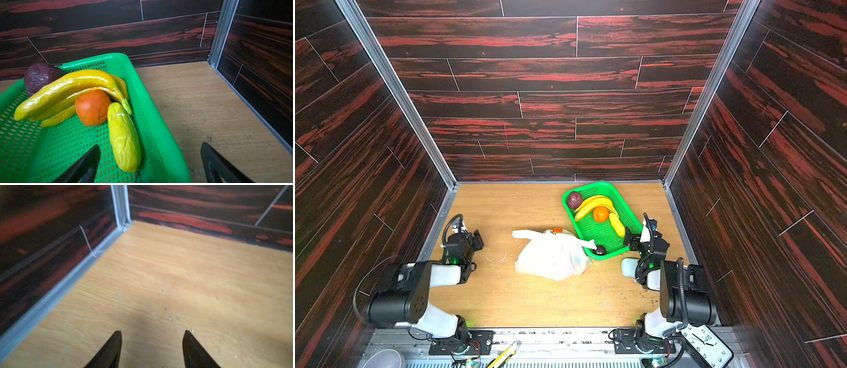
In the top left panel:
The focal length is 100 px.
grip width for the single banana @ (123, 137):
42 mm.
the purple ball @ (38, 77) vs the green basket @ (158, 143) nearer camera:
The green basket.
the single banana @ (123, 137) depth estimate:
152 mm.
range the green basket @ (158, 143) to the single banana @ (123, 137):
65 mm.
